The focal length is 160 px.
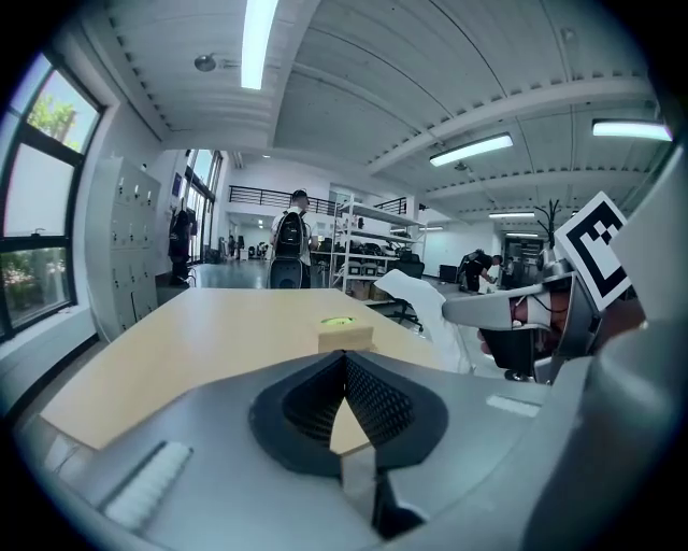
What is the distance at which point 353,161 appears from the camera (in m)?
2.777

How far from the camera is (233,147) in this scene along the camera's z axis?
184.4 cm

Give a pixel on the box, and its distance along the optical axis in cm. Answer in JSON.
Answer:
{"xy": [344, 335], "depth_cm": 40.2}

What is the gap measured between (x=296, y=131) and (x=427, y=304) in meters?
2.942

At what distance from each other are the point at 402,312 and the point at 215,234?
6231 mm

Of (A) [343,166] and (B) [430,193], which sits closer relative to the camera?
(A) [343,166]

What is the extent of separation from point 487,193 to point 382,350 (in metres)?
4.610

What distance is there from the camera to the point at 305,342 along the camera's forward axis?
0.455 meters

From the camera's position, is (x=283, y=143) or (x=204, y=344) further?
(x=283, y=143)

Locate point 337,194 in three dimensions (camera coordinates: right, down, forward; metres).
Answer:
(-0.269, -3.002, 5.693)

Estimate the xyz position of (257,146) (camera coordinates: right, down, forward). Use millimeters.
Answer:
(-1332, -1965, 1939)

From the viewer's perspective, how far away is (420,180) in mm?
3179

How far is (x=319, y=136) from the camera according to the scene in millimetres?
2069

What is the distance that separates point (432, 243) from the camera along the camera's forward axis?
5586mm

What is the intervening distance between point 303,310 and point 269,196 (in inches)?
230.75

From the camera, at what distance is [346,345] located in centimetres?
41.3

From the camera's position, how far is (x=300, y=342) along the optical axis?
17.69 inches

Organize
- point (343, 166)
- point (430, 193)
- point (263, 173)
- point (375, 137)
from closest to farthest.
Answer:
point (375, 137)
point (343, 166)
point (430, 193)
point (263, 173)
